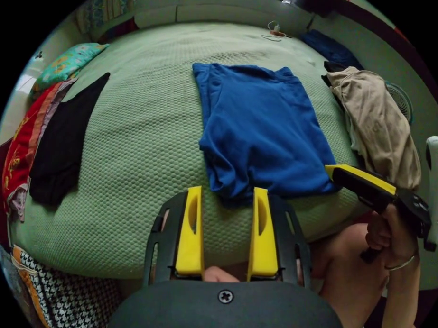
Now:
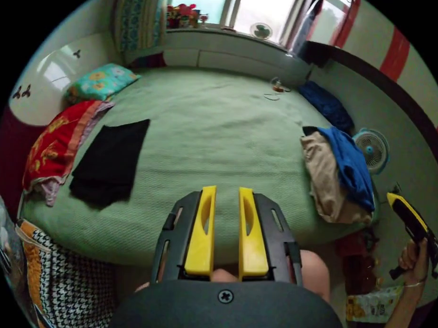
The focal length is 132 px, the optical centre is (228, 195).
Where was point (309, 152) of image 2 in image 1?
[345, 89]
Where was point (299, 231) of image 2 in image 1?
[345, 203]
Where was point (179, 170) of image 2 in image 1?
[143, 121]
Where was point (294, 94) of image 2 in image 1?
[297, 40]
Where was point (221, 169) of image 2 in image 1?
hidden
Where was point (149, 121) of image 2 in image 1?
[108, 75]
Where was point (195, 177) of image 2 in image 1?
[170, 125]
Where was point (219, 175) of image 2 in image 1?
hidden
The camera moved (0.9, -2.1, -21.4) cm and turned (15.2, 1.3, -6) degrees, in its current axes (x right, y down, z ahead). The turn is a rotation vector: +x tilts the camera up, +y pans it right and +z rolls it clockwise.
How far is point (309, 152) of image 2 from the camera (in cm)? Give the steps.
Match in image 1: (345, 89)
Lens distortion: too large to triangulate
Estimated depth ≈ 52.0 cm
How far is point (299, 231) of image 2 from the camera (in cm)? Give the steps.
Match in image 1: (345, 203)
Lens distortion: too large to triangulate
Estimated depth ≈ 46.3 cm
